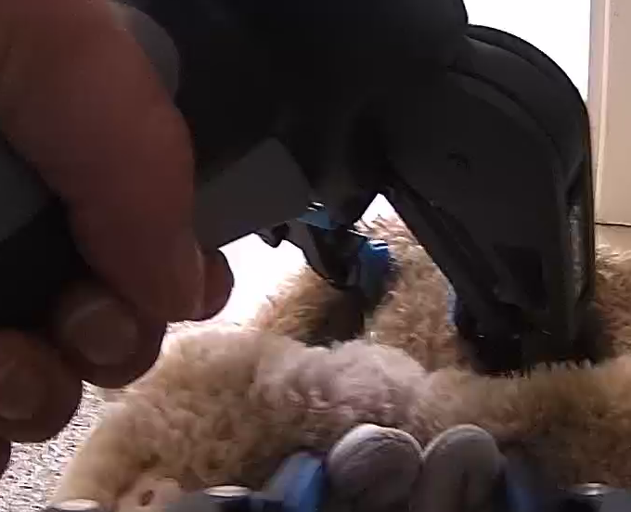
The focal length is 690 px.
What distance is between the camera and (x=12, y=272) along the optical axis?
0.095 m

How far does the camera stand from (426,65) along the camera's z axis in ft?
0.394

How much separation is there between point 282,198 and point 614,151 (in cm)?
32.0

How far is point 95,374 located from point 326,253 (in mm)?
112

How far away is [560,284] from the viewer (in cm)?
14.8

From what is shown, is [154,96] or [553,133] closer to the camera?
[154,96]

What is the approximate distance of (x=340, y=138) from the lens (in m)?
0.138

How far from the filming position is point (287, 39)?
4.61 inches

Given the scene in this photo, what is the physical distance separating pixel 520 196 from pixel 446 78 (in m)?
0.029

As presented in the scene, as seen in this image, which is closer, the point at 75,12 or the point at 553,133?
the point at 75,12

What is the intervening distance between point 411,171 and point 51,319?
0.265 ft

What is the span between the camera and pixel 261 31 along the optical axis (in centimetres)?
11.7

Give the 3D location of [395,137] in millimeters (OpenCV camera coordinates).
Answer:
(16, -24, 142)

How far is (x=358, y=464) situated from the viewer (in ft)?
0.455

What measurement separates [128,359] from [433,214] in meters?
0.078

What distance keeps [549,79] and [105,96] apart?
0.256 ft

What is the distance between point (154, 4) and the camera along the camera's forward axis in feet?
0.364

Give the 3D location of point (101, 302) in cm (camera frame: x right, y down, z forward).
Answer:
(-3.3, 0.7, 10.5)

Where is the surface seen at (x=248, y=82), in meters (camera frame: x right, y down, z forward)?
(-0.012, -0.031, 0.121)

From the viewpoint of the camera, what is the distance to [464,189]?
0.466 ft
